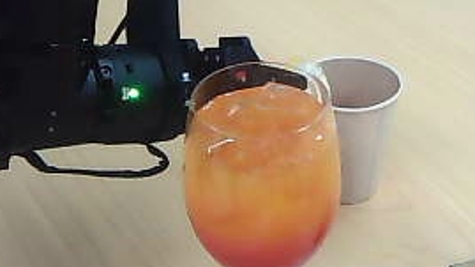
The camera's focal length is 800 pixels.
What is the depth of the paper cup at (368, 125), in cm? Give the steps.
Actual size ≈ 9.1 cm
Edges: (356, 57), (377, 176)
Apparent size = sqrt((377 - 356)^2 + (176 - 57)^2) = 121 px
Distance = focal length * actual size / apparent size = 800 * 9.1 / 121 = 60.2 cm
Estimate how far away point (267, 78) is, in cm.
39.5
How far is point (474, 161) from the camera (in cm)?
65.5
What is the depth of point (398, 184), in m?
0.629
